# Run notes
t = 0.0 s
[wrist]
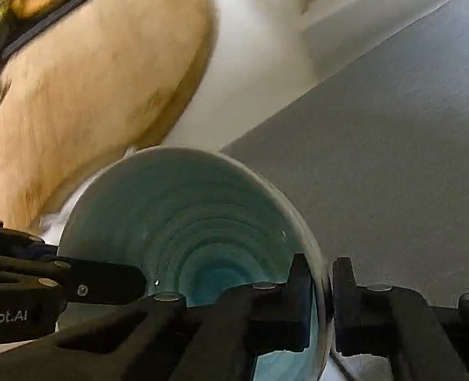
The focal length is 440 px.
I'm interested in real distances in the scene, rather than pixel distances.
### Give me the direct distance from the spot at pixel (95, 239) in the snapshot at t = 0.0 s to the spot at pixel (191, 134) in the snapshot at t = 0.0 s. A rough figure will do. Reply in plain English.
Looks like 18 cm.

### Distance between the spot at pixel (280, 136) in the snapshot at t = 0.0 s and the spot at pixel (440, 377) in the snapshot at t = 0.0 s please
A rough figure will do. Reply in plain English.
Looks like 25 cm.

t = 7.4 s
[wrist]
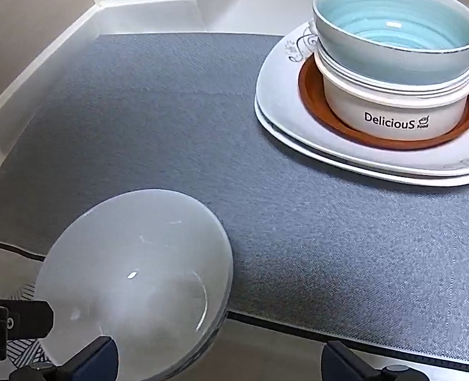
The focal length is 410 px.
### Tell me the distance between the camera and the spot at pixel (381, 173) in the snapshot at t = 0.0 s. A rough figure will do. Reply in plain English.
Looks like 26 cm.

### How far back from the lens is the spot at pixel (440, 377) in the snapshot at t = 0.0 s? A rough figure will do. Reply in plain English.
The depth is 6 cm.

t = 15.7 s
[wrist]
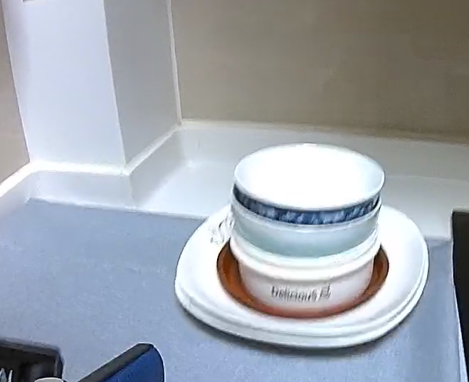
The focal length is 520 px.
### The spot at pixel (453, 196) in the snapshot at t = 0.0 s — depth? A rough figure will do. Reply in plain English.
Depth: 24 cm.

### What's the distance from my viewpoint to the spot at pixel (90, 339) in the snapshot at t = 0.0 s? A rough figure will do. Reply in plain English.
It's about 8 cm away.

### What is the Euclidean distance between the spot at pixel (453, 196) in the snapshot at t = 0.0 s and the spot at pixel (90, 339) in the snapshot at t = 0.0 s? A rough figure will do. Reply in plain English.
Close to 22 cm.

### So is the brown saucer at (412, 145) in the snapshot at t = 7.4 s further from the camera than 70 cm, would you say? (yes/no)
no

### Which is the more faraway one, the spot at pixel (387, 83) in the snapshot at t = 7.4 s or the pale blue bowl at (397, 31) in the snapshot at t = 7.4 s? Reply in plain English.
The pale blue bowl at (397, 31) in the snapshot at t = 7.4 s sits farther back.

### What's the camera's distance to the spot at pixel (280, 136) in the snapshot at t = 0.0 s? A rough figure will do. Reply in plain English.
It's roughly 30 cm from the lens.

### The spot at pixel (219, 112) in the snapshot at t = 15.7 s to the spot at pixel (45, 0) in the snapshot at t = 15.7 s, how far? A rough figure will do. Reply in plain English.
Around 27 cm, point to point.

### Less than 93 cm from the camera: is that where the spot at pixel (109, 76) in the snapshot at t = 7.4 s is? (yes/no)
yes

